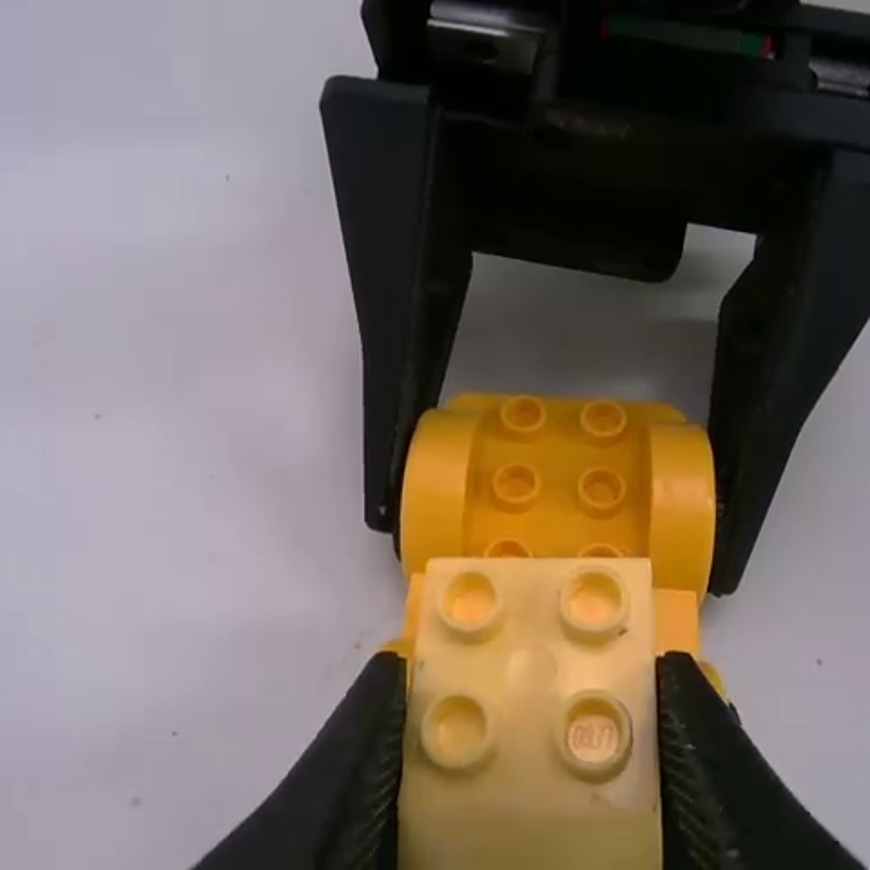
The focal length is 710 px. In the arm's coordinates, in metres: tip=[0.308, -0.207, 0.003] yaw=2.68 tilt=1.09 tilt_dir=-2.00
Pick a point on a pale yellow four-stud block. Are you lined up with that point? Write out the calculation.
Pale yellow four-stud block: pixel (533, 626)
Where the gripper would land if lowered vertically: (539, 698)
Offset right in the picture ≈ 0.000 m
Offset up in the picture ≈ 0.008 m
Picture right, in the arm's axes = (cos(yaw), sin(yaw)) = (cos(2.68), sin(2.68)) = (-0.895, 0.445)
Picture up, in the arm's axes = (-sin(yaw), cos(yaw)) = (-0.445, -0.895)
Move = offset right * picture right + offset up * picture up = 0.000 * (-0.895, 0.445) + 0.008 * (-0.445, -0.895) = (-0.004, -0.007) m
Goal = tip + move = (0.308, -0.207) + (-0.004, -0.007) = (0.304, -0.214) m
Distance to move = sqrt((-0.004)^2 + (-0.007)^2) = 0.008 m
Lined up (within 0.02 m)? 0.008 < 0.02, so yes
